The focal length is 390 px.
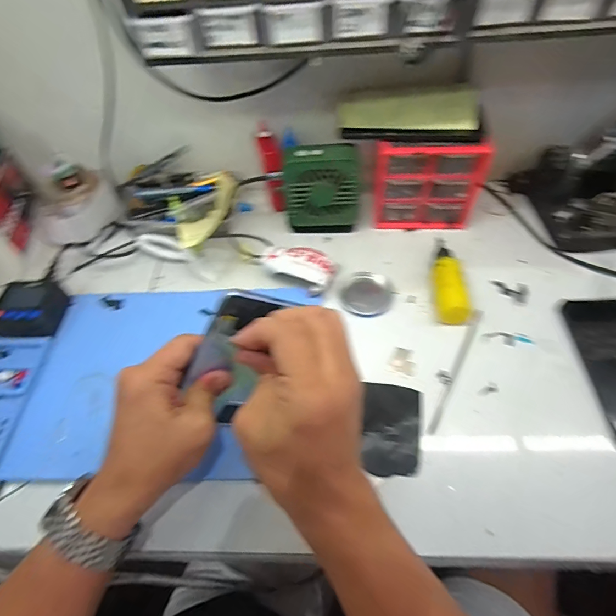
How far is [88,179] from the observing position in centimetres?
53.7

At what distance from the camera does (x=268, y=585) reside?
46.3 cm

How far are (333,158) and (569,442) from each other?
0.39 meters

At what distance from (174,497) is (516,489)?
30.6 cm

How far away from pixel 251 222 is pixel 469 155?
29.1 cm

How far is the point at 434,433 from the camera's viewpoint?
1.248ft

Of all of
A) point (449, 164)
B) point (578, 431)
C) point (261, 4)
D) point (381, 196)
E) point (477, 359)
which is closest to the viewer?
point (261, 4)

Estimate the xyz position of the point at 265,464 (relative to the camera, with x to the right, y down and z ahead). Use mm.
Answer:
(-25, 92, 228)

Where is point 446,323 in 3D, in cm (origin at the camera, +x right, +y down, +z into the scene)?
(15.9, 1.7, 45.0)

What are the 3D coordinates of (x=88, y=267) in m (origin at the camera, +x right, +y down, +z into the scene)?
(-0.297, -0.055, 0.529)

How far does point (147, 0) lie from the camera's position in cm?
33.6

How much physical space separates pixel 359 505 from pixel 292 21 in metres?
0.38

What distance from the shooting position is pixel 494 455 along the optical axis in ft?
1.18

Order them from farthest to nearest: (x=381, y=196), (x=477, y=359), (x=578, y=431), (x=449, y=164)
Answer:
(x=381, y=196)
(x=449, y=164)
(x=477, y=359)
(x=578, y=431)

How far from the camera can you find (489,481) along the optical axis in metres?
0.35

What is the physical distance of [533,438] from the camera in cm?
36.6

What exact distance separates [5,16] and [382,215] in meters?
0.99

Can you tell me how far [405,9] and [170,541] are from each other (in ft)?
1.64

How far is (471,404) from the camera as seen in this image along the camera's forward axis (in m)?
0.40

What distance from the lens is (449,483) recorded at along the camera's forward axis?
1.158 feet

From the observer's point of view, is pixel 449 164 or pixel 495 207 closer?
pixel 449 164

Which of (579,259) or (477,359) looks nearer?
(477,359)
